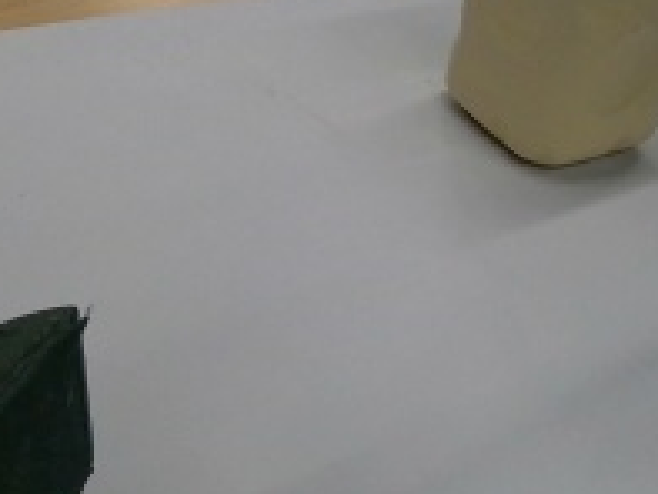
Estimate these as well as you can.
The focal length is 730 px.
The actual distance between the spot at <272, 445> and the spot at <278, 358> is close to 32 mm.
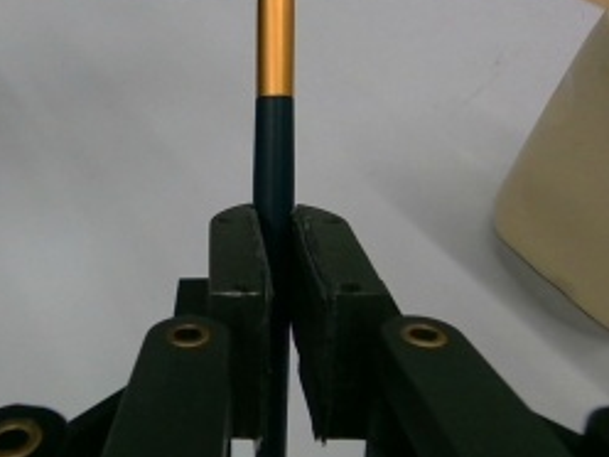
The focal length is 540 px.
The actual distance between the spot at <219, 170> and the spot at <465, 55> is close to 171 mm.
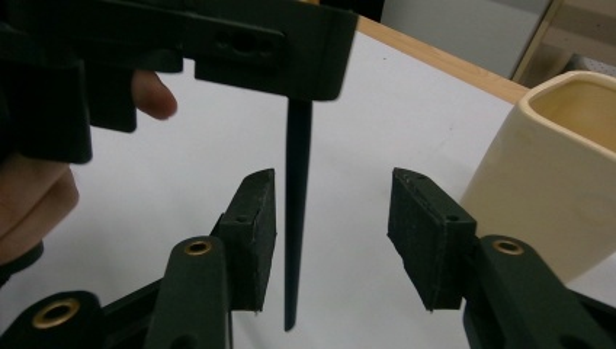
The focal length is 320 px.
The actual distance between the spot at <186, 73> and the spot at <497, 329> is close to 428 mm.
